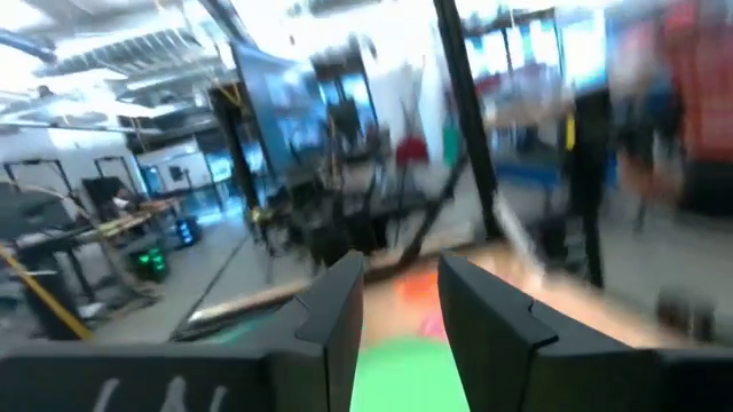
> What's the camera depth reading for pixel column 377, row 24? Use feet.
12.0 feet.
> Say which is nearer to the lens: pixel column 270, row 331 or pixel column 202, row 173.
Pixel column 270, row 331.
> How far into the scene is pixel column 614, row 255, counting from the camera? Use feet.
7.3 feet.
